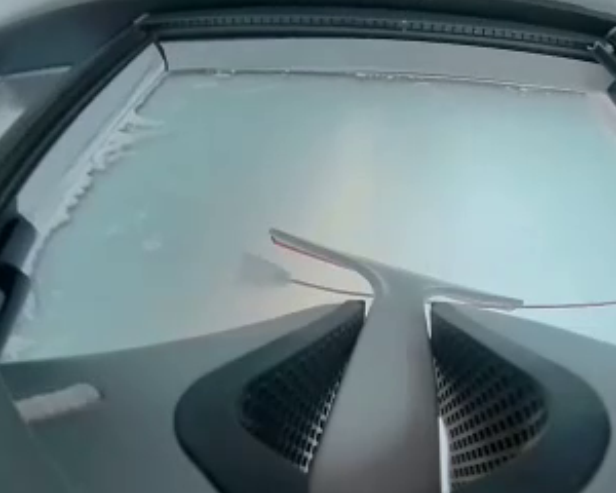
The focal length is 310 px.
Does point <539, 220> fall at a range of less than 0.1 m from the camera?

No.

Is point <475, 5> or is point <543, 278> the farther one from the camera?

Point <475, 5>.

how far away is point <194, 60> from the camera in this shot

Around 0.448 m.

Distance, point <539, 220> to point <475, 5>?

Around 0.324 m.

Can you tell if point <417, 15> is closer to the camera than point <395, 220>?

No.

